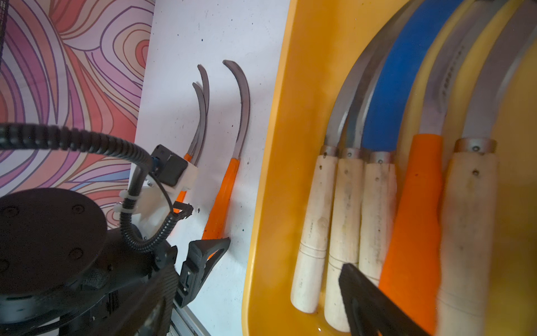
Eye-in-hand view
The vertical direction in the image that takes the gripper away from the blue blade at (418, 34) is down.
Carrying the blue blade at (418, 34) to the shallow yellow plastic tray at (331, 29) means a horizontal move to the left in the frame.
